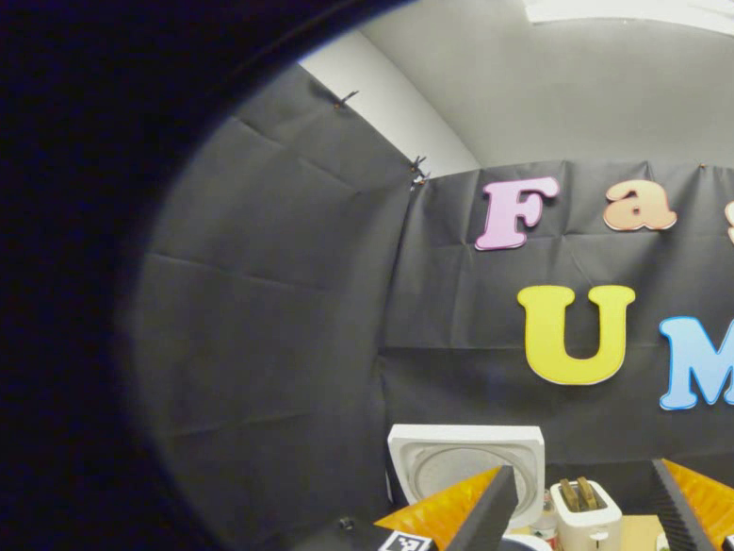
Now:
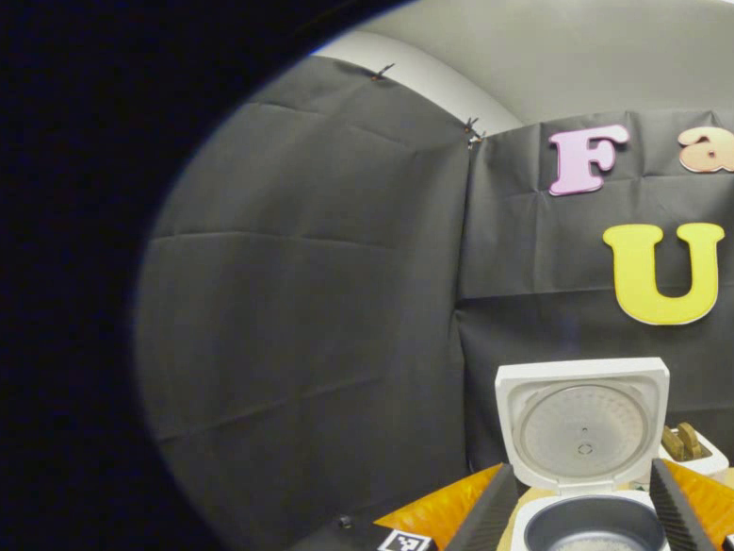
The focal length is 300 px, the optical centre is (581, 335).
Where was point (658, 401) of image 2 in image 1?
[536, 466]
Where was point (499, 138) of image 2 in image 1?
[440, 182]
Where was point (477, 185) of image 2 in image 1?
[411, 231]
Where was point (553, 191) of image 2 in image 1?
[478, 245]
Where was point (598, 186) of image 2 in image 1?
[521, 242]
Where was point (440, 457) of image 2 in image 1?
[363, 495]
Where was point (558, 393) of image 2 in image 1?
[444, 453]
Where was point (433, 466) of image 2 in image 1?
[357, 503]
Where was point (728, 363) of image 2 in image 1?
[635, 420]
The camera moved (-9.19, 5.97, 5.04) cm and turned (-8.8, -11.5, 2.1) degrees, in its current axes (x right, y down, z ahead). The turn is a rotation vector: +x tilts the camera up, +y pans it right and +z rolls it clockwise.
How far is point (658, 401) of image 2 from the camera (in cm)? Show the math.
Same point in image 1: (536, 466)
Lens distortion: too large to triangulate
Depth by eye ≈ 44.7 cm
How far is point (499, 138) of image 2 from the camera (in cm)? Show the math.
Same point in image 1: (440, 182)
Lens distortion: too large to triangulate
Depth by eye ≈ 107.3 cm
